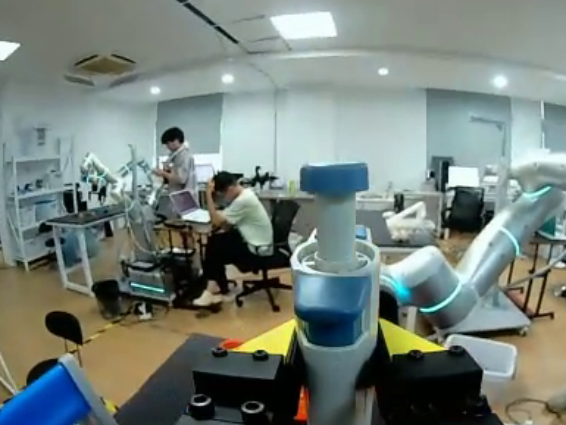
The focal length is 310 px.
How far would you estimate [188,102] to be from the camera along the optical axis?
18.624 ft

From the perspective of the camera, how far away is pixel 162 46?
3103 millimetres

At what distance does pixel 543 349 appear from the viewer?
147.3cm

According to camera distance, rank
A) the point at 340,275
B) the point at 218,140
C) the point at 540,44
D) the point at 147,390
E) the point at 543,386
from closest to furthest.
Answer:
the point at 340,275
the point at 147,390
the point at 543,386
the point at 540,44
the point at 218,140

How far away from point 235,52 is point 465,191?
3538 mm

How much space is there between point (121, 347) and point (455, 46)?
14.374ft

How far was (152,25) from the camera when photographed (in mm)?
2495

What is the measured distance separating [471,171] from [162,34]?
4.95 metres

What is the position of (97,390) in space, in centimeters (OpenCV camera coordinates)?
(-117.5, 105.3, 141.9)

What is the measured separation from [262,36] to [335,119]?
2.33 metres

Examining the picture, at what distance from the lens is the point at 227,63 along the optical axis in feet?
12.27

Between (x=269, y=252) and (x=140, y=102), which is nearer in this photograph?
(x=269, y=252)

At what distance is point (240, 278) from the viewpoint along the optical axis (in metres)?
3.15

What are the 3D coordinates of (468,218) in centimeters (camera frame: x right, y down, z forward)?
(226.9, 8.3, 336.7)

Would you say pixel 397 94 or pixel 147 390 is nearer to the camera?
pixel 147 390

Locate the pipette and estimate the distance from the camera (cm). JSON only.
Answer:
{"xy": [335, 419], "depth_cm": 9.0}

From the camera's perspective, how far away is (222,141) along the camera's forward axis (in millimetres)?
5570

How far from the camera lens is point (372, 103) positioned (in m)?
4.87
